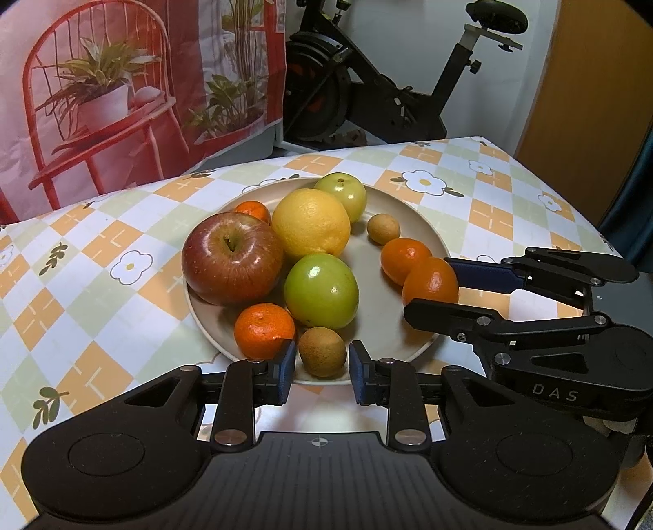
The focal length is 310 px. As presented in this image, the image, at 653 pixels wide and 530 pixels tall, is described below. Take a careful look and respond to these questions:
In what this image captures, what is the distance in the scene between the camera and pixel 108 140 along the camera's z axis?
0.564m

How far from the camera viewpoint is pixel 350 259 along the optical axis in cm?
24.3

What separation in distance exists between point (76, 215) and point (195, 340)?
0.869 feet

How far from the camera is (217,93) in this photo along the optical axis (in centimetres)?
80.2

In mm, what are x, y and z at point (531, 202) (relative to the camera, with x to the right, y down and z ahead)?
(286, -100, 332)

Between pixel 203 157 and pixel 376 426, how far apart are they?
0.970 m

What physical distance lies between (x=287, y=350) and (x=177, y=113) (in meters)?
0.866

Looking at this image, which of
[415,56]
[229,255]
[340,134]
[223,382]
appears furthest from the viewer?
[340,134]

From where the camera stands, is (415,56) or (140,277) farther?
(415,56)

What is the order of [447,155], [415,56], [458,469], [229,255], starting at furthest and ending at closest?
[415,56] → [447,155] → [229,255] → [458,469]

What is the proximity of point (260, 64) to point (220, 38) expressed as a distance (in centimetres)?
21.2

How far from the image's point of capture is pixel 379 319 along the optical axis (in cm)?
20.9

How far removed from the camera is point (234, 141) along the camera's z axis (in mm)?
984

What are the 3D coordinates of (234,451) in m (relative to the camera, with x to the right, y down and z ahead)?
(-0.019, 0.039, 0.058)

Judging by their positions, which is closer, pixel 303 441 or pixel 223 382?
pixel 303 441

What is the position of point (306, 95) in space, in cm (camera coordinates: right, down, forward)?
(-5.5, -74.4, 110.1)

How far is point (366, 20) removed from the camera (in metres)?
0.984

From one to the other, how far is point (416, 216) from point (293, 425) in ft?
0.628

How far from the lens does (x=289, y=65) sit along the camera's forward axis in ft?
3.379

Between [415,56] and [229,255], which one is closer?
[229,255]

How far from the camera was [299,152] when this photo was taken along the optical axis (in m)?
1.251

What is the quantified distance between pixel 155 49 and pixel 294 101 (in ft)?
2.330

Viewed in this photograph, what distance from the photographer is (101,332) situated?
0.629ft
